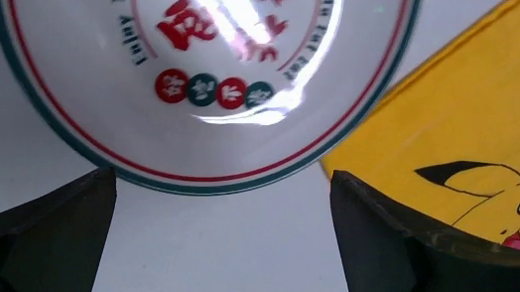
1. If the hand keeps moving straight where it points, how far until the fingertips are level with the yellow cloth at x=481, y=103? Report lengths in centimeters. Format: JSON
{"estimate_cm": 11.5}
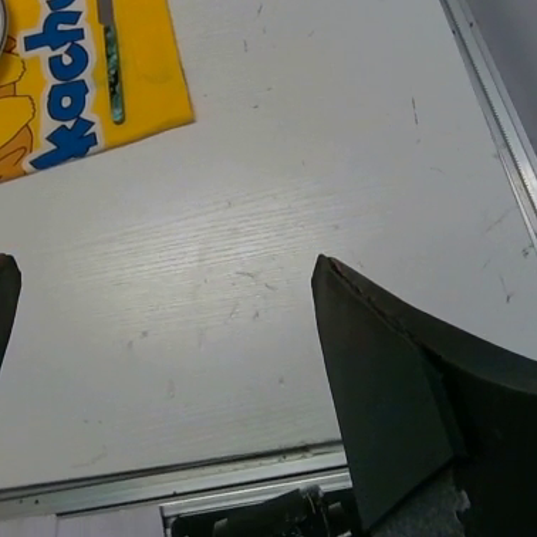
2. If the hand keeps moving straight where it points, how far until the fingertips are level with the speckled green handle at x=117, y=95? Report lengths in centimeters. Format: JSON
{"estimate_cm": 36.4}
